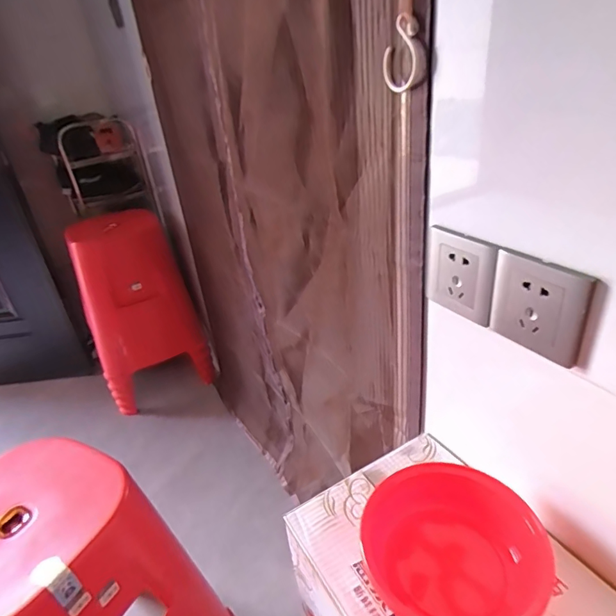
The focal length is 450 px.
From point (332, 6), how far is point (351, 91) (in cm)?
8.6

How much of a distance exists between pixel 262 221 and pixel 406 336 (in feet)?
1.286

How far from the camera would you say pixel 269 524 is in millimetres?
1108

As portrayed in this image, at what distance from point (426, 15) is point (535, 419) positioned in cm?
44.2

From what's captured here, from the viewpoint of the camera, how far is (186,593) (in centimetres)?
76.2

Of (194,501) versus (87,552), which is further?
(194,501)

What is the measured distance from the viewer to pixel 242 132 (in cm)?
74.7

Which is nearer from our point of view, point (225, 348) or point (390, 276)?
point (390, 276)

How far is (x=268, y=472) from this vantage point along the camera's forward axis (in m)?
1.302

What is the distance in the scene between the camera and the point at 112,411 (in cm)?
162.1

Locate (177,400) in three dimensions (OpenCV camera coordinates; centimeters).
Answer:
(-48.7, 34.6, 167.3)

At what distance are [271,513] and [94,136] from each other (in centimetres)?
153.7

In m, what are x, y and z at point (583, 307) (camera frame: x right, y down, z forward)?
(0.220, -0.001, 0.358)

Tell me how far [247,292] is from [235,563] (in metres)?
0.649

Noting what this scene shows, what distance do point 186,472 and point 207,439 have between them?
140 millimetres

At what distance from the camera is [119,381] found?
5.120ft

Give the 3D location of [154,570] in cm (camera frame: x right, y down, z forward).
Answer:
(-24.2, 41.4, 70.6)

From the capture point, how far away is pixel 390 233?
536 millimetres

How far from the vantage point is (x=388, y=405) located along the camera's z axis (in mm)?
682

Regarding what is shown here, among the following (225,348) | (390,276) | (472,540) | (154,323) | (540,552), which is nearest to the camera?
(540,552)

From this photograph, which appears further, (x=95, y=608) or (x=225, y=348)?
(x=225, y=348)

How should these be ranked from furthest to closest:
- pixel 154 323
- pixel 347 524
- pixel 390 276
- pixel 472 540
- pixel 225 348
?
1. pixel 225 348
2. pixel 154 323
3. pixel 390 276
4. pixel 347 524
5. pixel 472 540

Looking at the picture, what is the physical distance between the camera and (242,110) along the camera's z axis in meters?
0.714
